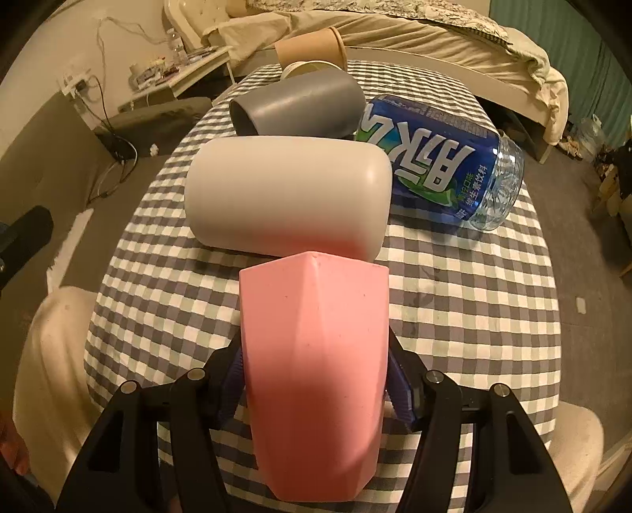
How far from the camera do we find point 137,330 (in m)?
0.14

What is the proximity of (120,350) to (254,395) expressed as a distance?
13.9 centimetres

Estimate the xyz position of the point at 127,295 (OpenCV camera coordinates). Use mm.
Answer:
(-154, 25, 155)

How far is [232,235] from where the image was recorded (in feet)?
0.40

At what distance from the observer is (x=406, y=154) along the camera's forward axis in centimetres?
12.9

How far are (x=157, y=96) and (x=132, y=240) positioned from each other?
873mm

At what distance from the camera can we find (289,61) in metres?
0.24

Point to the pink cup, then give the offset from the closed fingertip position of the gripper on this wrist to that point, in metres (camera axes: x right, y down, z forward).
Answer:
(316, 355), offset (-0.001, -0.007, -0.053)

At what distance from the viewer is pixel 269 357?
81 mm

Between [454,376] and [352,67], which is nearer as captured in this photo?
[454,376]

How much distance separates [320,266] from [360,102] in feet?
0.54

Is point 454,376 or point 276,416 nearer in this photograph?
point 276,416

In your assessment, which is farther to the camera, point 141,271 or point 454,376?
point 141,271

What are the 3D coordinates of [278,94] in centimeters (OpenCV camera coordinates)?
(-2.8, -12.6, 14.6)

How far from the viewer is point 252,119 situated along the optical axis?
138mm

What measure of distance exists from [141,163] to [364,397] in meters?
0.86

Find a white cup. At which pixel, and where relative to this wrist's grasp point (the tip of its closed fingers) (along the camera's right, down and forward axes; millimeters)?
[288,201], offset (-13, -65, -23)

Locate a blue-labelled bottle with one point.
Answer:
(439,162)

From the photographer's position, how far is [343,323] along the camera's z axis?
8.0 cm

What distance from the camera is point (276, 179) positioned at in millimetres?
105
